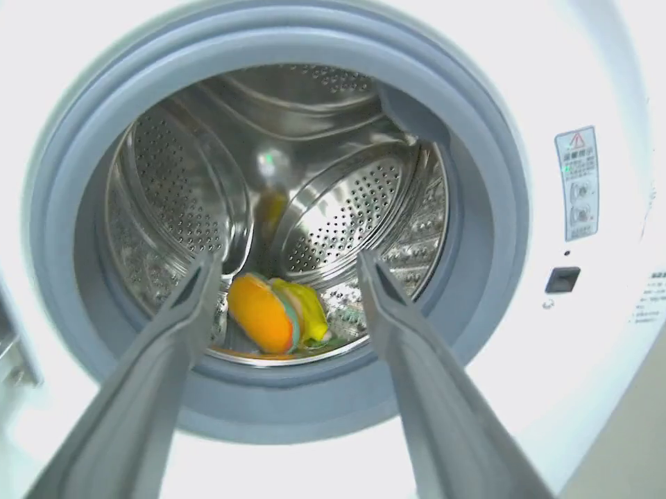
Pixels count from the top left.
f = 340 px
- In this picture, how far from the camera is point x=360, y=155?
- 586 mm.
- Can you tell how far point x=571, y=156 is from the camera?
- 226 mm.
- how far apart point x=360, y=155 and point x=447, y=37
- 407 mm.
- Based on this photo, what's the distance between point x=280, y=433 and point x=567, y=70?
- 337 mm.
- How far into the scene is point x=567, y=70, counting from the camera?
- 200 mm.
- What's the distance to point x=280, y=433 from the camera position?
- 299 mm.
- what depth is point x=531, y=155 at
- 221 mm.
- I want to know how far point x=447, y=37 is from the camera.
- 182 mm.
